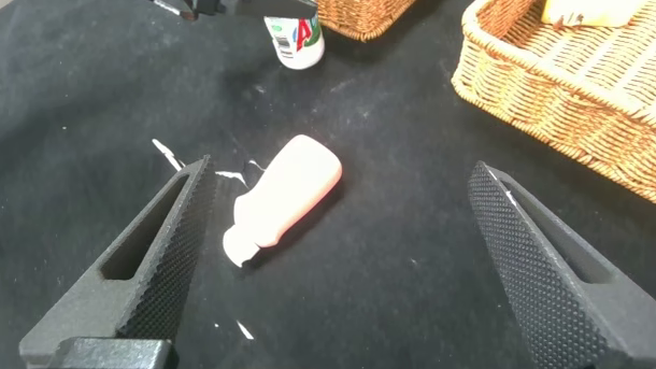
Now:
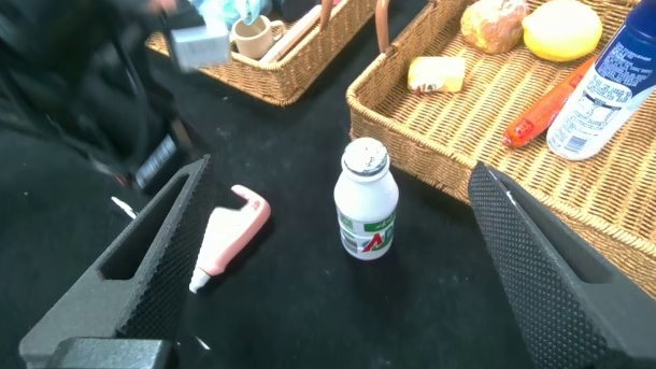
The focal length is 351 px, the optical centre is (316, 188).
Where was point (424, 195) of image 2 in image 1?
[560, 170]
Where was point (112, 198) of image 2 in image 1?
[153, 141]
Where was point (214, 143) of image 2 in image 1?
[275, 83]
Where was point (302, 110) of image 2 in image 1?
[389, 46]
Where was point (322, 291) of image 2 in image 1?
[404, 284]
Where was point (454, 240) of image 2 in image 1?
[605, 238]
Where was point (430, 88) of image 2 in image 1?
[580, 20]
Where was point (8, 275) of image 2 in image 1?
[40, 218]
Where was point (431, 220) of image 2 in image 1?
[570, 205]
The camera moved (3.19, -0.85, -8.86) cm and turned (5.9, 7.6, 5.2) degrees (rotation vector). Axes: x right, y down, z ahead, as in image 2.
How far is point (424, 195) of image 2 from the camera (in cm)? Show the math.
Match in image 1: (560, 170)
Lens distortion: small
With the camera's turn undone = (560, 170) rotated by (-5.9, -7.6, -5.2) degrees = (495, 188)
Disparity in x = 495 - 424 = 71 px
Pixels from centre = 495 - 316 = 179 px
Depth = (focal length × move right - pixels from centre × move ahead) / disparity = (351 × 3.19 - 179 × (-8.86)) / 71 = (1119.69 - (-1585.94)) / 71 = 2705.63 / 71 = 38.1 cm
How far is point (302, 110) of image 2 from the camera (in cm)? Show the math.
Match in image 1: (389, 46)
Lens distortion: small
With the camera's turn undone = (389, 46) rotated by (-5.9, -7.6, -5.2) degrees = (329, 85)
Disparity in x = 329 - 302 = 27 px
Pixels from centre = 329 - 316 = 13 px
Depth = (focal length × move right - pixels from centre × move ahead) / disparity = (351 × 3.19 - 13 × (-8.86)) / 27 = (1119.69 - (-115.18)) / 27 = 1234.87 / 27 = 45.7 cm
